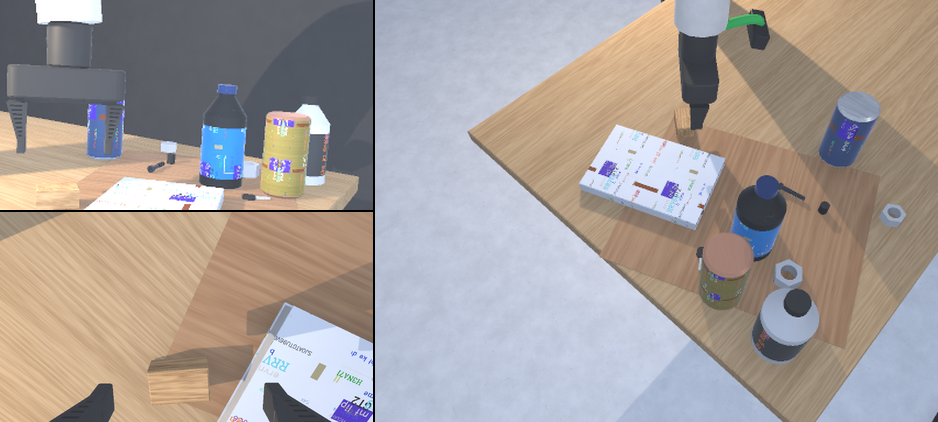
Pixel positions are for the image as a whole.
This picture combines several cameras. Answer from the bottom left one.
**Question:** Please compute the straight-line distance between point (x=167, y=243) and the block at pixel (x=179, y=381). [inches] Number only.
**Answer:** 4.5

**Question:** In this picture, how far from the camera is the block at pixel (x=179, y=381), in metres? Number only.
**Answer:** 0.192

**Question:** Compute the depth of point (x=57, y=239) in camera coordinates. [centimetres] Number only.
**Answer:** 19.3

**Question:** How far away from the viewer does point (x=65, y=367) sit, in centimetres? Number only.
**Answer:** 21.9

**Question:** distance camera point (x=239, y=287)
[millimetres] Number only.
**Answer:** 200

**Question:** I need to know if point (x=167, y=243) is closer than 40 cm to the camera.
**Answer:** yes

